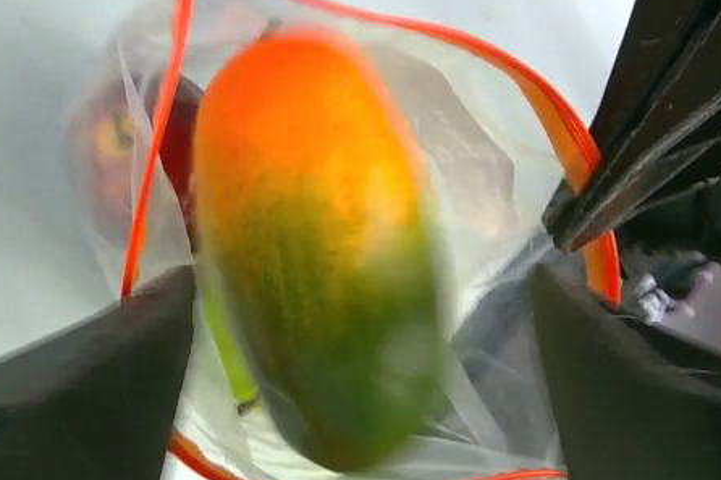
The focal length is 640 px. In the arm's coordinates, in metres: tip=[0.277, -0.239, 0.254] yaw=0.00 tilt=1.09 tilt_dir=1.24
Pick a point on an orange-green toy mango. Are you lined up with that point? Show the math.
Orange-green toy mango: pixel (317, 248)
Spot straight below the gripper: (363, 267)
Offset right in the image ≈ -0.013 m
Offset up in the image ≈ 0.004 m
Image right, in the arm's axes = (cos(yaw), sin(yaw)) = (cos(0.00), sin(0.00)) = (1.000, 0.000)
Image up, in the arm's axes = (-sin(yaw), cos(yaw)) = (0.000, 1.000)
Move = offset right × image right + offset up × image up = -0.013 × (1.000, 0.000) + 0.004 × (0.000, 1.000) = (-0.013, 0.004) m
Target = tip + move = (0.277, -0.239) + (-0.013, 0.004) = (0.264, -0.235) m
Distance to move = √((-0.013)² + 0.004²) = 0.014 m
Lined up (within 0.02 m)? 0.014 < 0.02, so yes
